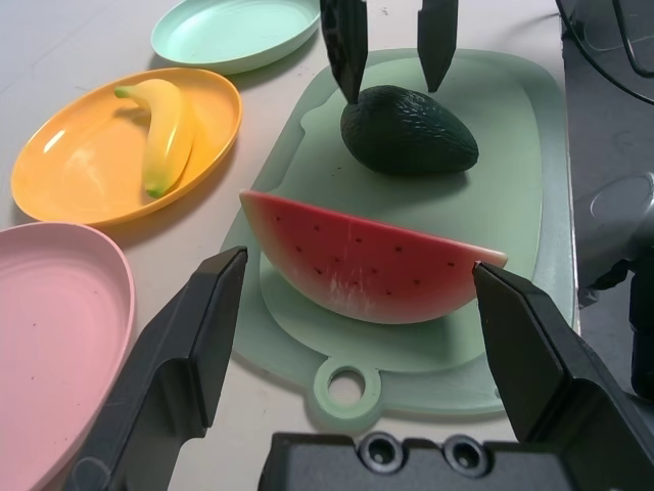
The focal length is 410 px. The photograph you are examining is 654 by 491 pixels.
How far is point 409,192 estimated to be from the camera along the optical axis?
10.93 inches

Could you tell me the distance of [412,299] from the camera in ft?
0.60

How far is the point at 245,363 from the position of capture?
0.21 m

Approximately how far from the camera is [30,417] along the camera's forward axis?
0.692 ft

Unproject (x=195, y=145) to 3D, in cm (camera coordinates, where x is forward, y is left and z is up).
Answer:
(34.2, 11.1, 8.7)

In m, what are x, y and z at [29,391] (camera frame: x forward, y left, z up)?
(0.221, 0.164, -0.080)

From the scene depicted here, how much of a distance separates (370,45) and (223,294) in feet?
1.29

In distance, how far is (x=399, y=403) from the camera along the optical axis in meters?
0.19

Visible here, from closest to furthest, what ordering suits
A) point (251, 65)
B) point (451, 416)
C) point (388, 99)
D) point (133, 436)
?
point (133, 436) < point (451, 416) < point (388, 99) < point (251, 65)

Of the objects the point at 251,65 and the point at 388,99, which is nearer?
the point at 388,99

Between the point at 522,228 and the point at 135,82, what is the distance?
1.245 feet

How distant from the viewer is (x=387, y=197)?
0.914 feet

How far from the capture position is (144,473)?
0.228ft

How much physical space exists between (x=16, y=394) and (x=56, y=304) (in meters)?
0.06

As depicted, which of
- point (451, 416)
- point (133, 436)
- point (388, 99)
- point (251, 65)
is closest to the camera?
point (133, 436)

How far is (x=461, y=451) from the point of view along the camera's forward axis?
0.197 ft

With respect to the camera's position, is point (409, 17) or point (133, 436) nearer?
point (133, 436)

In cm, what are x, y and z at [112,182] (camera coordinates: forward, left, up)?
(33.0, 17.5, 5.3)

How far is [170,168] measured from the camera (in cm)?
30.7

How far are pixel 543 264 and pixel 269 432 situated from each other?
0.565 feet

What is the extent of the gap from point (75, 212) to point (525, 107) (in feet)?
1.18

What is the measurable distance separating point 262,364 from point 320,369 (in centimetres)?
3.5

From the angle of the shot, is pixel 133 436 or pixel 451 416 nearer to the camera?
pixel 133 436
